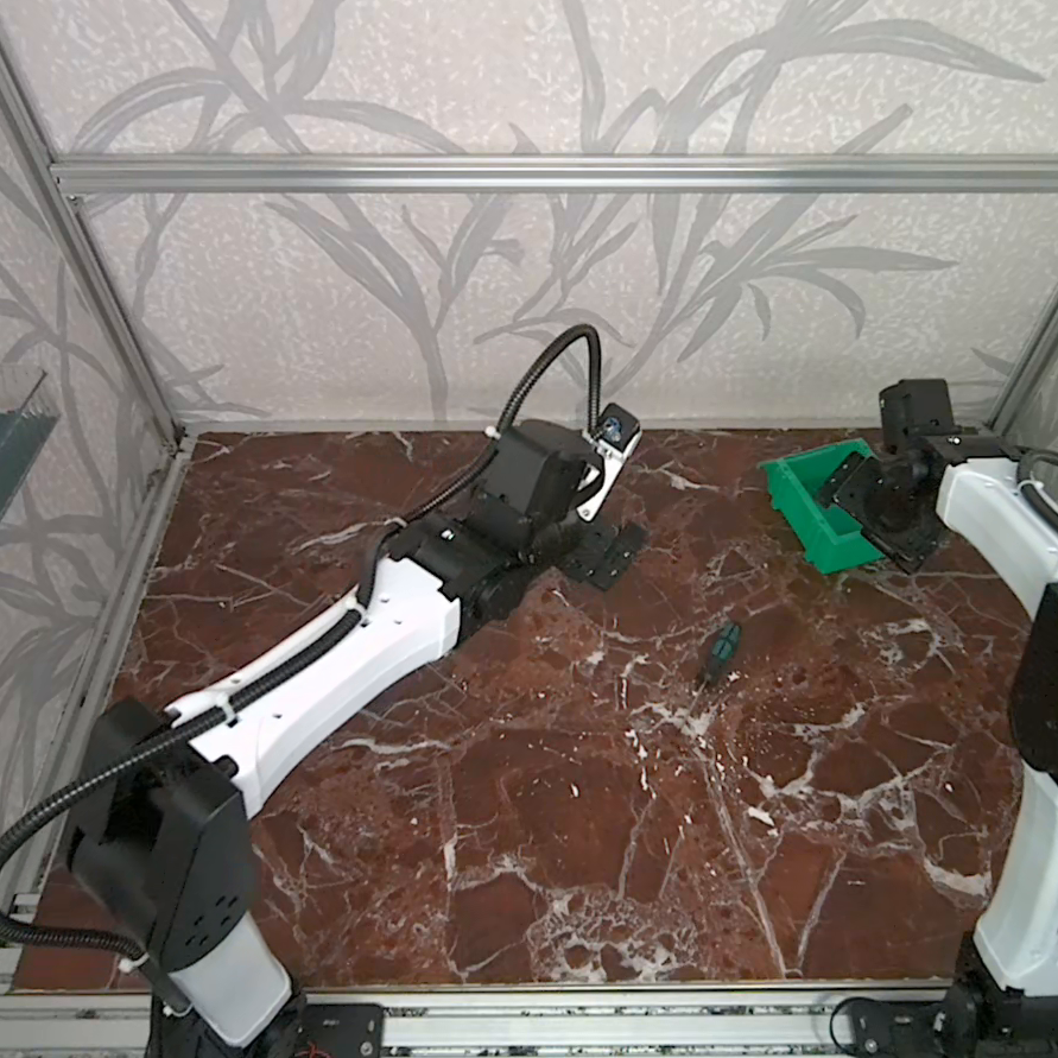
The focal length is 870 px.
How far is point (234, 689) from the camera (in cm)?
48.5
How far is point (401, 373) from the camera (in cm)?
121.5
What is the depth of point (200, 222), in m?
1.028
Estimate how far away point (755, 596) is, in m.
1.063
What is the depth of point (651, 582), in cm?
106.9
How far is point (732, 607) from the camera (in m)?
1.050
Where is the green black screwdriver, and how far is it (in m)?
(729, 641), 0.997 m
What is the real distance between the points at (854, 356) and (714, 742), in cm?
58.4
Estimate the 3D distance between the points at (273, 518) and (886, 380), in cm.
86.2
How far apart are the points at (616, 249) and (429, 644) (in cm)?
66.6
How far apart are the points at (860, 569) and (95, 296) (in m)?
0.996
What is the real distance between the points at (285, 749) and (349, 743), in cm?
48.0
